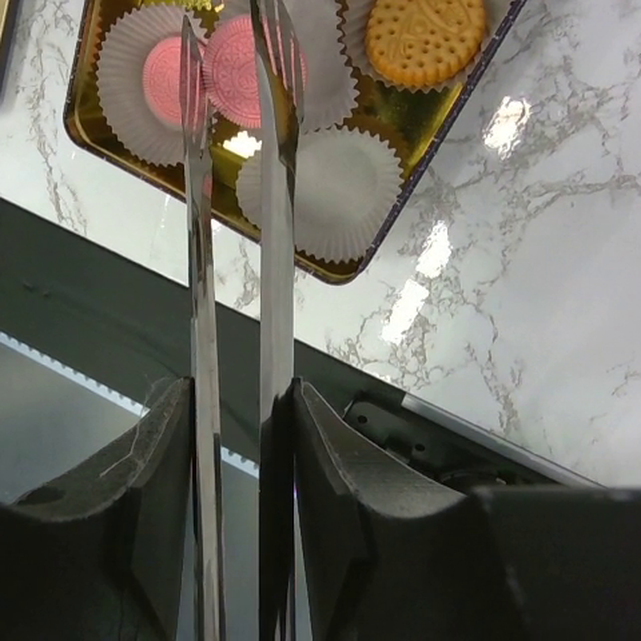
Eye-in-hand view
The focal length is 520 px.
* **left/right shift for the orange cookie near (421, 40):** Right: 7.5 cm.
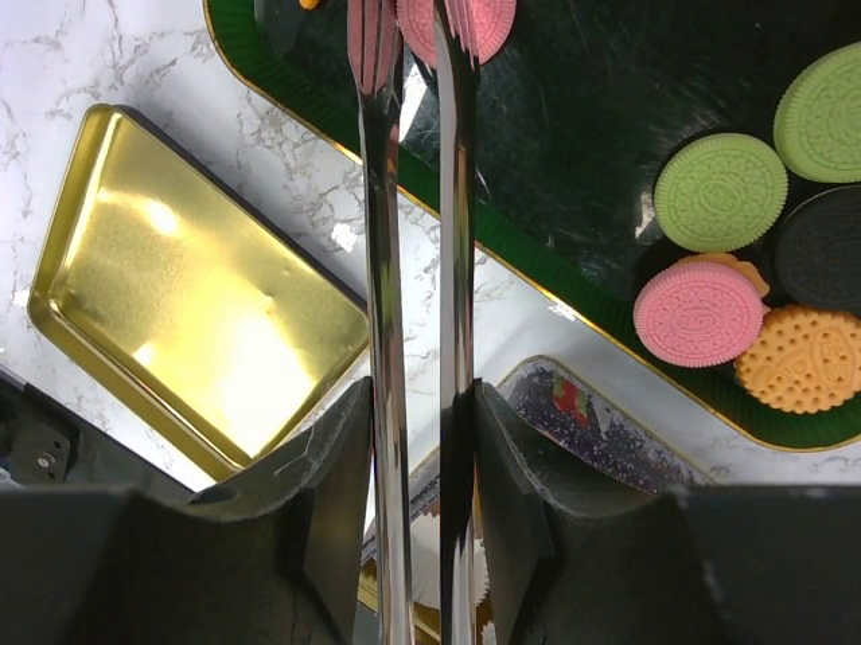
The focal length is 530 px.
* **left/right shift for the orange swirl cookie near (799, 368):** Right: 15.2 cm.
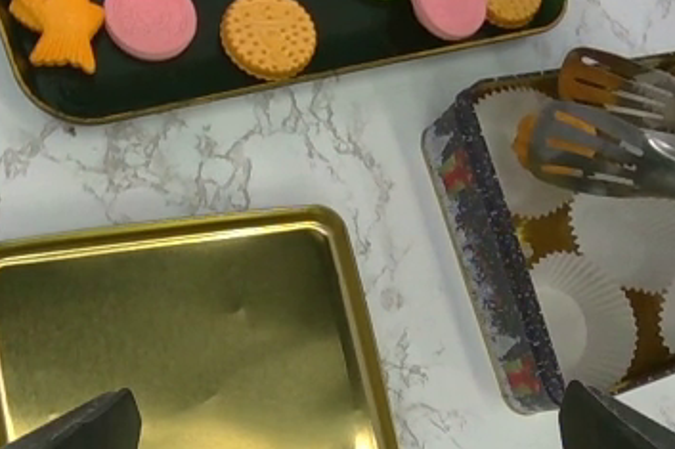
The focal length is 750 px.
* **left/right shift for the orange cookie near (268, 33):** Left: 4.1 cm.
